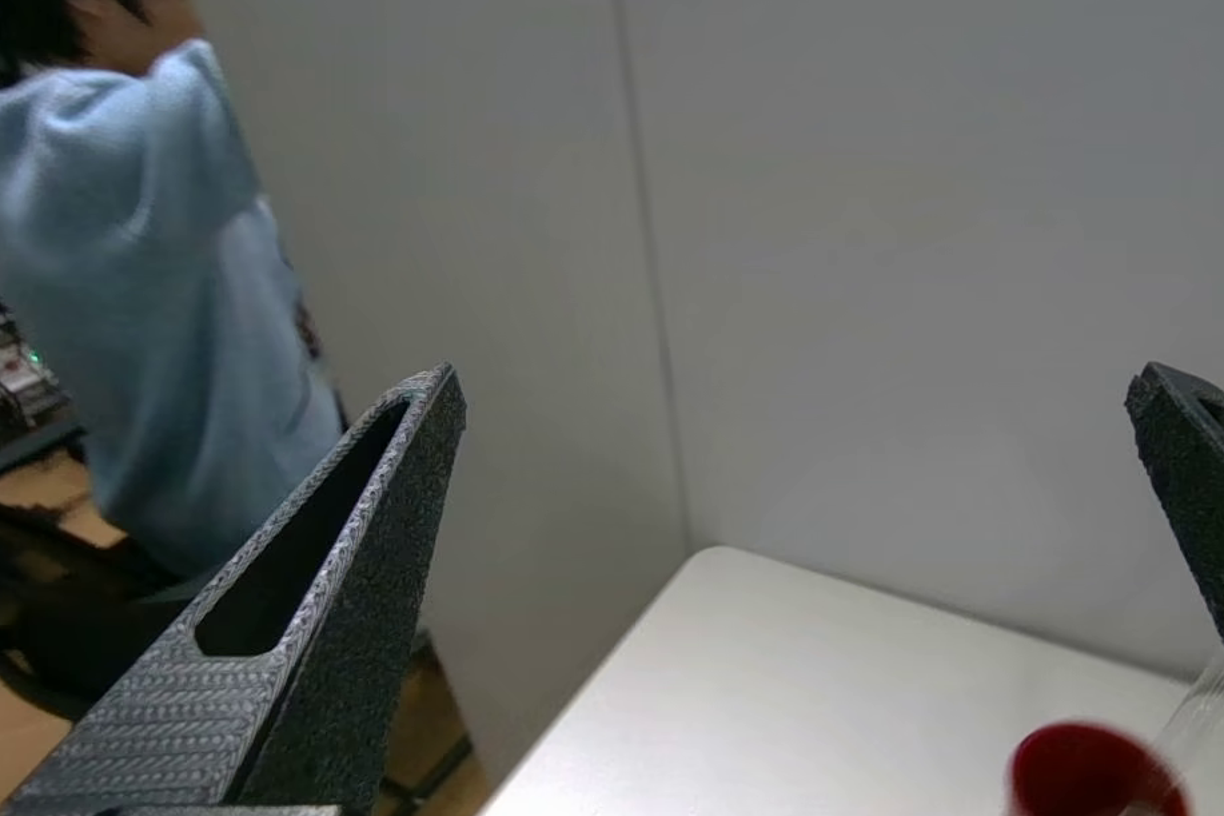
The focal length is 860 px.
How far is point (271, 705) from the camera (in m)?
0.071
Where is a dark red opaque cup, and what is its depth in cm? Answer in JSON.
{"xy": [1083, 771], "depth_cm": 45.1}
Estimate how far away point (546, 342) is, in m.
0.711
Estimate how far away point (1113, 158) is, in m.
0.439
